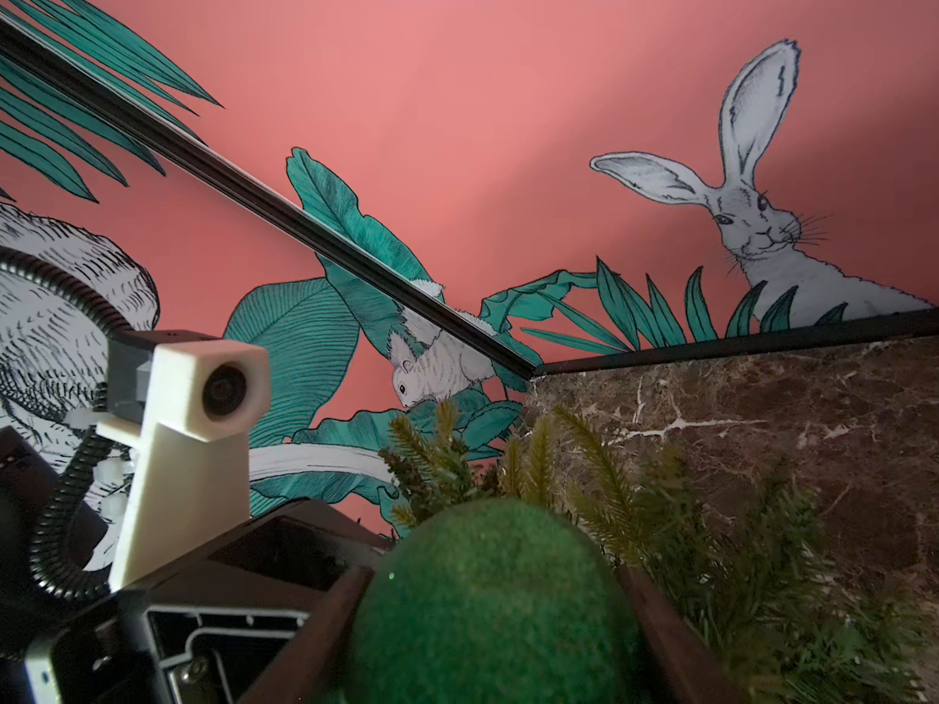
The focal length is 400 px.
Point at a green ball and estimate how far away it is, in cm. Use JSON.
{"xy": [495, 616], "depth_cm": 6.7}
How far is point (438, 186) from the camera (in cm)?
49.5
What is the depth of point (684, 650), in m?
0.068
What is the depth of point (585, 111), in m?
0.346
